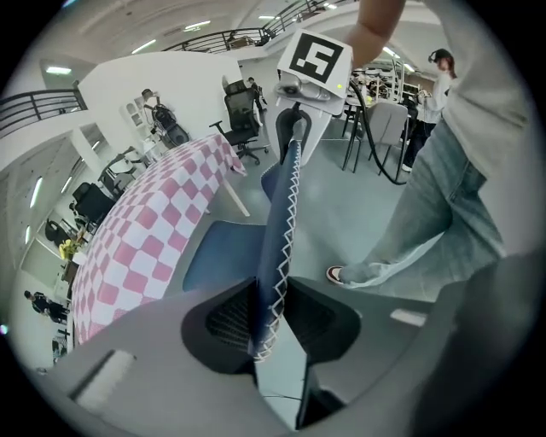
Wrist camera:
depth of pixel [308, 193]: 49.4 inches
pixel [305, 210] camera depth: 44.7 inches
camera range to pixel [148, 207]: 13.3 inches
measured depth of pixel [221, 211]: 53.6 inches
